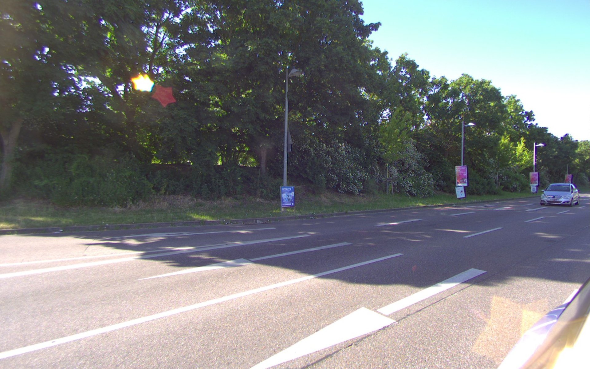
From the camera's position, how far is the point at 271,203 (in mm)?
15486

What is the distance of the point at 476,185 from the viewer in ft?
101

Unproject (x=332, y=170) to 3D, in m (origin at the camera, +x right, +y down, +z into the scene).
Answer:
(2.78, -0.68, 20.39)

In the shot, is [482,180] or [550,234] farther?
[482,180]

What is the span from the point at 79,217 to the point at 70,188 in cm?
194

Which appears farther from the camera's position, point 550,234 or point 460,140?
point 460,140

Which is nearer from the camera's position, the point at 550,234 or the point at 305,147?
the point at 550,234

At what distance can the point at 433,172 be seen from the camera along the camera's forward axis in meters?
29.1

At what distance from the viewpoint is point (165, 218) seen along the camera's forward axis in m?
10.8

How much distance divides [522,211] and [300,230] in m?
13.5

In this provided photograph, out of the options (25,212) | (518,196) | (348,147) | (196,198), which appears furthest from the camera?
(518,196)

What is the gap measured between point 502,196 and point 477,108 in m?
8.70

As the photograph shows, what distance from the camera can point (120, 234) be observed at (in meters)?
8.67

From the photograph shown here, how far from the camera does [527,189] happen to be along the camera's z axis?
1600 inches

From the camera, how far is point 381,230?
31.3ft

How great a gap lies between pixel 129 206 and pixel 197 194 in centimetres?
314

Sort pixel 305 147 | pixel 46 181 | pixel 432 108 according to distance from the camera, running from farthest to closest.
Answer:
pixel 432 108 > pixel 305 147 > pixel 46 181

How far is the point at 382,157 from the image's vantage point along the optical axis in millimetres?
25275

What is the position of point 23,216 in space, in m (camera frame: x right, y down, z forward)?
(-8.61, 1.11, 9.80)

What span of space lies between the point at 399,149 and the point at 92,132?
22399mm

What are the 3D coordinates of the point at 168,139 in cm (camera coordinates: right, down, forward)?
(-552, -179, 1379)

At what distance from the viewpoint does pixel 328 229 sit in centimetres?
984

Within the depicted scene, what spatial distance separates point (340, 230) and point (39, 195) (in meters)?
11.1
